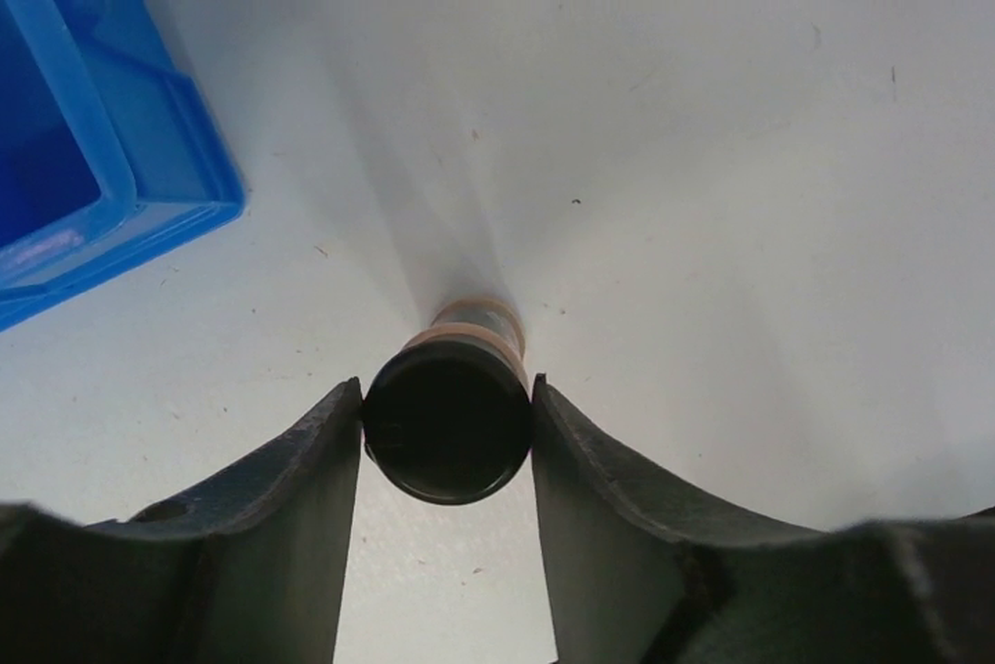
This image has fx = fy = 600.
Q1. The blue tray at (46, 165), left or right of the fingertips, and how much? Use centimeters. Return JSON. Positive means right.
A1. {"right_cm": -16.2}

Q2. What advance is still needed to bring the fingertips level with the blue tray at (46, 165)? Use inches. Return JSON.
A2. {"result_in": 4.8}

